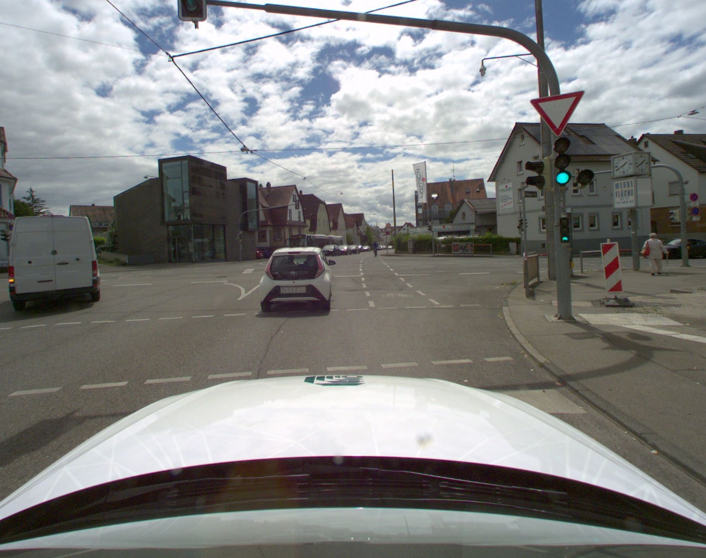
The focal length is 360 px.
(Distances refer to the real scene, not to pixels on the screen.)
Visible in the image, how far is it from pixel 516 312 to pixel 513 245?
27388mm

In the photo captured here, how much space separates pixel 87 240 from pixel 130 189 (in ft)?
116

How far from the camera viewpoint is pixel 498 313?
7923mm

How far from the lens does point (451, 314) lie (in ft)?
26.0

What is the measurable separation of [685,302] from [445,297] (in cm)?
476

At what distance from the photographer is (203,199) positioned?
106ft

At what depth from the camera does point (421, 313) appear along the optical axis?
793 cm

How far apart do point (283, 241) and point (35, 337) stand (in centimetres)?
4604

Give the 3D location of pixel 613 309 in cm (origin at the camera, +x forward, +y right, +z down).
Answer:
(736, 497, 55)

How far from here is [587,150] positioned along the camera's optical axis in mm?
32653

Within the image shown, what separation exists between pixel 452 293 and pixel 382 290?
2144mm

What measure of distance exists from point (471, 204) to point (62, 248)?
44.1 metres

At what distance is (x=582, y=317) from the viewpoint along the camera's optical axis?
271 inches

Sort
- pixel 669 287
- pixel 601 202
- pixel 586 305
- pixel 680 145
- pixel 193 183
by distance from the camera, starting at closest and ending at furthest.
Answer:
1. pixel 586 305
2. pixel 669 287
3. pixel 193 183
4. pixel 601 202
5. pixel 680 145

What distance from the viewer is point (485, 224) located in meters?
45.5

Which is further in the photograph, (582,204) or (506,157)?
(506,157)

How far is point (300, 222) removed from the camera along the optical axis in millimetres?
56957

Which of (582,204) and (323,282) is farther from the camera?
(582,204)

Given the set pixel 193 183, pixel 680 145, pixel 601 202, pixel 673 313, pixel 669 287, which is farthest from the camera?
pixel 680 145

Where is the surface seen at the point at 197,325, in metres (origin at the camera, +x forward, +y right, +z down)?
(6.98, -3.10, 0.90)

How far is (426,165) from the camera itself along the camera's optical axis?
43.8 m

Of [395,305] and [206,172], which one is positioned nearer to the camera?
[395,305]

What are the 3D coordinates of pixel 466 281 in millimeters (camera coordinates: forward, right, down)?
(14447, 4370, 37)
